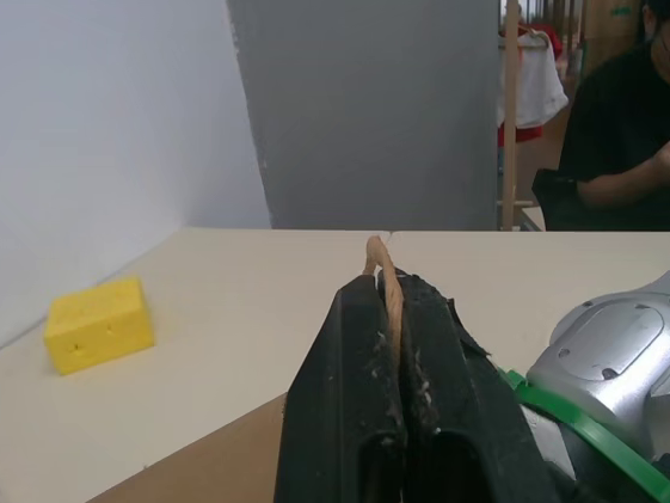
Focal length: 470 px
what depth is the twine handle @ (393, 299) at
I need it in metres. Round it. 0.08 m
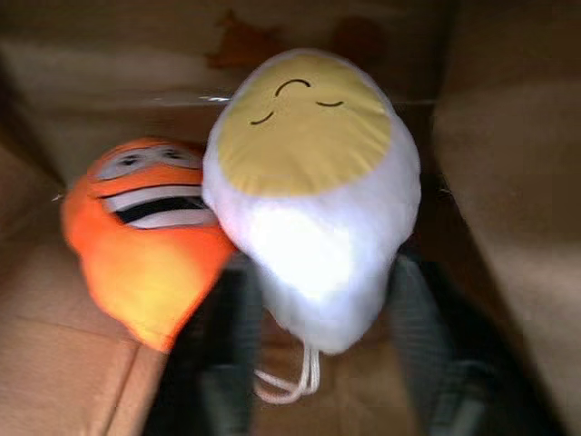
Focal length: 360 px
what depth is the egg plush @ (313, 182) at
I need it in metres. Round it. 0.08 m
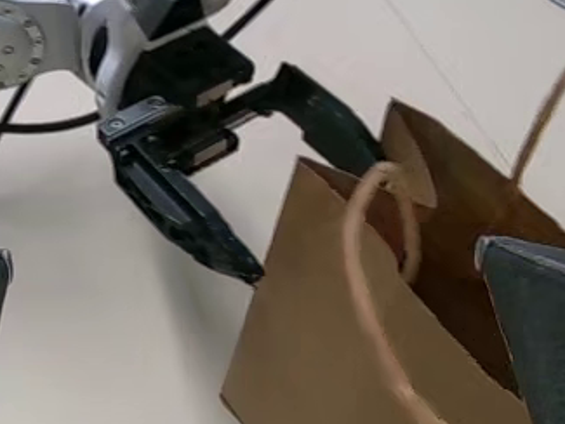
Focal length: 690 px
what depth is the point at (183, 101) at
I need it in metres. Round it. 0.27 m
